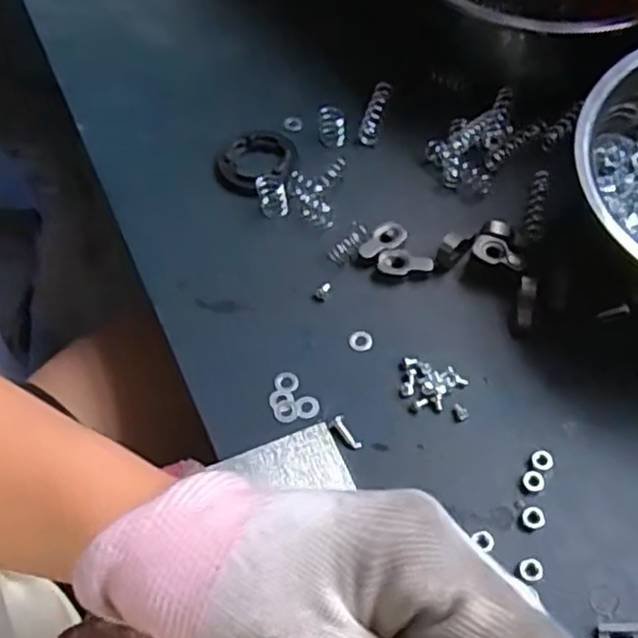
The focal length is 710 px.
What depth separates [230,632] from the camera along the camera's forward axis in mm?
171

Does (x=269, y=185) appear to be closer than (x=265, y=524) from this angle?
No

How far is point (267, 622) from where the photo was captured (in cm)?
16.9

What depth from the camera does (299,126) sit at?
1.533 ft

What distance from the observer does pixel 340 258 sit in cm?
40.2

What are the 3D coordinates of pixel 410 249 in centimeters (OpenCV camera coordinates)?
(5.4, -3.8, 40.3)

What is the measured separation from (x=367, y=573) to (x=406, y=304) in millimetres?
234

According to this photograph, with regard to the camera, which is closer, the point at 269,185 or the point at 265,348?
the point at 265,348

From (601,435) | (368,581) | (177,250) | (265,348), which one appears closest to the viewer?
(368,581)

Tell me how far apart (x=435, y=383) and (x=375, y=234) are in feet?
0.318

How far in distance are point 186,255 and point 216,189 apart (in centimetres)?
5.3

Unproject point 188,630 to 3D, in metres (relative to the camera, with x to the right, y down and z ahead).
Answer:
(-0.033, 0.080, 0.177)

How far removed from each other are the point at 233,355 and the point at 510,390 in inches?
5.71

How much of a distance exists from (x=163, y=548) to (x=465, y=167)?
0.314m

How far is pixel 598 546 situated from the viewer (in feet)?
0.993

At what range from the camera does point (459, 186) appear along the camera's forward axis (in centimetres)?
42.9

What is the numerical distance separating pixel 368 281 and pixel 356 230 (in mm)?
29

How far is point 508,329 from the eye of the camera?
1.218 ft

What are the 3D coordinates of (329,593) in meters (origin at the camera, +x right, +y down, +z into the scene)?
(0.003, 0.068, 0.170)

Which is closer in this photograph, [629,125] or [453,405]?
[453,405]

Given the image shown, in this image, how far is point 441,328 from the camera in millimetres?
374

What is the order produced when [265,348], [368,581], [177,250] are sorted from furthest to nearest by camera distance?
1. [177,250]
2. [265,348]
3. [368,581]

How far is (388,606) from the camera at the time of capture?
0.544 ft
